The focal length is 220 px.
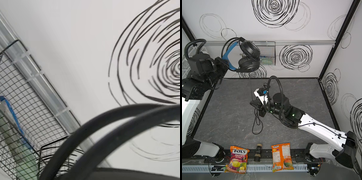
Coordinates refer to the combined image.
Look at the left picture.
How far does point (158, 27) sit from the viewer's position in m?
0.486

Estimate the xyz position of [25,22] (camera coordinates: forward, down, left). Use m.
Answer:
(0.444, -0.129, 0.132)

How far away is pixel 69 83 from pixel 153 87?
0.186 meters

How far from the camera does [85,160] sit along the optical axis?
0.248ft

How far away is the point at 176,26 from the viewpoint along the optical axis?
49.0 cm

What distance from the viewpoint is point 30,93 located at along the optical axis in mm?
492

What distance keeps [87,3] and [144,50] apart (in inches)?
5.88

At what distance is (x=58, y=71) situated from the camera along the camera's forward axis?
1.660 ft

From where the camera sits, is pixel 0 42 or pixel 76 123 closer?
pixel 0 42

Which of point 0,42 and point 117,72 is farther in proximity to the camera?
point 117,72

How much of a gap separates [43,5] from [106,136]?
15.95 inches

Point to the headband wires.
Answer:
[100, 121]

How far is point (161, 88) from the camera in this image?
0.560m

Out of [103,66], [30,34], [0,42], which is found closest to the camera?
[0,42]

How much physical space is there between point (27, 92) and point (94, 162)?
0.440 metres

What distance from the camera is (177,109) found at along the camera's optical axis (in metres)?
0.089

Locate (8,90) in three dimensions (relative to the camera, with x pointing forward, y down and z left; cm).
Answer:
(48.0, -0.1, 18.7)

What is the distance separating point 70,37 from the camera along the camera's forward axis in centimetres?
47.2
